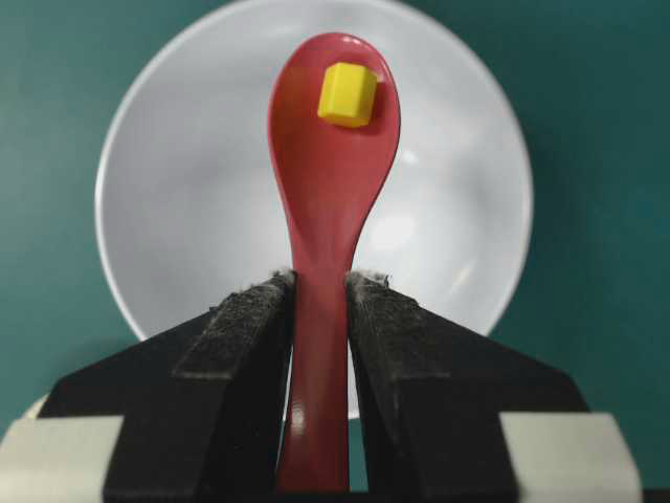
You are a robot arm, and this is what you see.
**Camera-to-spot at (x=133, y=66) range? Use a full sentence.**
Looking through the camera, the spot at (x=133, y=66) is about 31.9 cm away.

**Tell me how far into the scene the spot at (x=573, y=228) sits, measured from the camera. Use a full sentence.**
The spot at (x=573, y=228) is at a depth of 30.6 cm.

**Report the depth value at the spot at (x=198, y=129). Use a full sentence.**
The spot at (x=198, y=129) lies at roughly 27.7 cm from the camera.

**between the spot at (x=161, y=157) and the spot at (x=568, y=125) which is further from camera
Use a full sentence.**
Ranking the spot at (x=161, y=157) and the spot at (x=568, y=125) by depth, the farther comes out as the spot at (x=568, y=125).

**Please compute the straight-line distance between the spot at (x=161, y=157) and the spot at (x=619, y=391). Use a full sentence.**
A string stretched from the spot at (x=161, y=157) to the spot at (x=619, y=391) would measure 22.1 cm.

